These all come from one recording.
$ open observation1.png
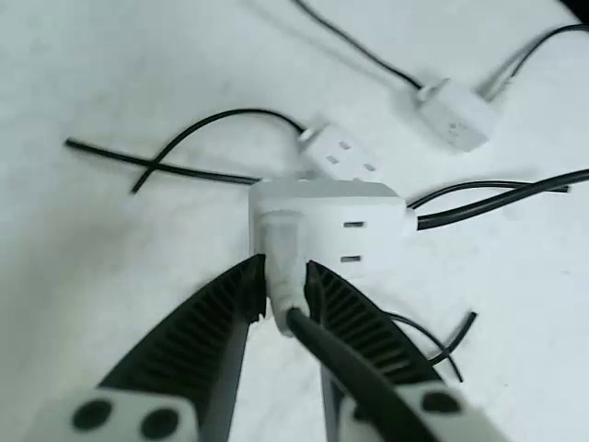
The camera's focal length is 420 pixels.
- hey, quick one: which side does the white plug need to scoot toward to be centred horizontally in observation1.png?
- Left
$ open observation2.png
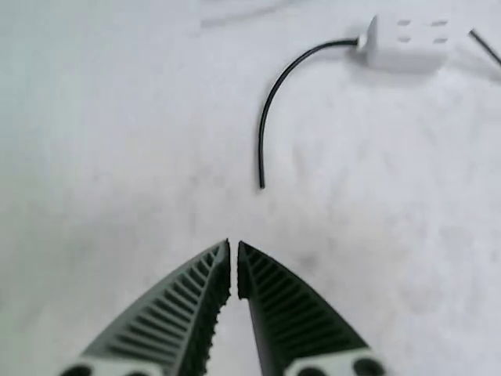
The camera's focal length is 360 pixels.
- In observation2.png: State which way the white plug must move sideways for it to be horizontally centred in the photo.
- Left
